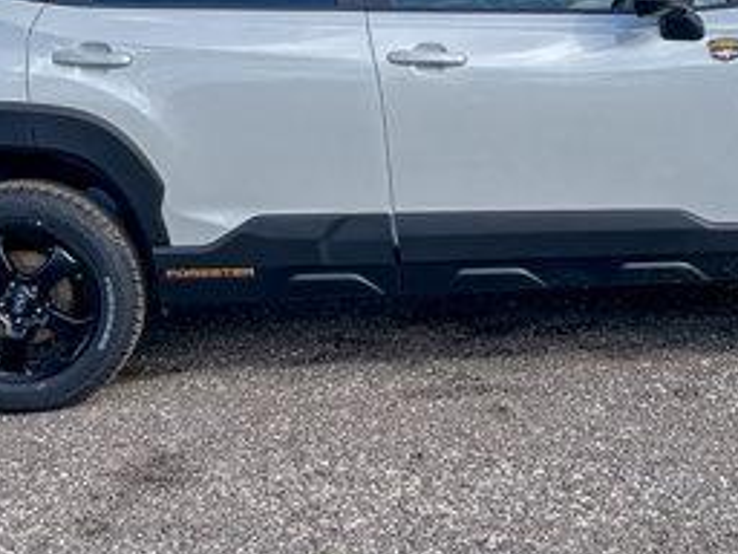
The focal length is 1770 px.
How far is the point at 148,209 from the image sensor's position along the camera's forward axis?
565cm

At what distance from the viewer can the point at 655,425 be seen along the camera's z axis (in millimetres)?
5428

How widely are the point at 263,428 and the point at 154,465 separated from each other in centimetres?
44

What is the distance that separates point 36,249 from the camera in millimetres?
5744

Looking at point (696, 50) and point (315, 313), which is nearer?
point (696, 50)

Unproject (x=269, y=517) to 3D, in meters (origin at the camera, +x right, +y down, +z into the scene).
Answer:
(-0.27, 0.64, 4.81)

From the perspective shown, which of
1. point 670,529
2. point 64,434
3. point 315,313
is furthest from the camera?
point 315,313

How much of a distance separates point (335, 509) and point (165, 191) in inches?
51.6

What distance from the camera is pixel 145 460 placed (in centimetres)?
532

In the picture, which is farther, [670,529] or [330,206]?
[330,206]

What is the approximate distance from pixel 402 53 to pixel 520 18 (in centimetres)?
40

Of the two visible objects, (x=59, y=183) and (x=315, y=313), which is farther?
(x=315, y=313)

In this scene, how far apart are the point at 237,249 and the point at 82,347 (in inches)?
23.5

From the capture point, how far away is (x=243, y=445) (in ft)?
17.8

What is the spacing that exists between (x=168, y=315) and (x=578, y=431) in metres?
2.13

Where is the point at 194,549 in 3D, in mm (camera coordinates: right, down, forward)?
(-445, 694, 4607)

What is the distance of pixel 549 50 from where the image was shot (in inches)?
220

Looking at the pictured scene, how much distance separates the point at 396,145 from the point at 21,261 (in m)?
1.27

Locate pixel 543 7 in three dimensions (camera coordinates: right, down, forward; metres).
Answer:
(0.56, -0.87, 5.67)

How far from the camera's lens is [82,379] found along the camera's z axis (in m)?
5.75

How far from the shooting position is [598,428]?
5419 millimetres

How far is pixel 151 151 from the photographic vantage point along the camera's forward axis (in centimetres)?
561

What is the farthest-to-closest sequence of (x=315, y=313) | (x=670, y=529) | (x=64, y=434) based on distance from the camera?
(x=315, y=313)
(x=64, y=434)
(x=670, y=529)
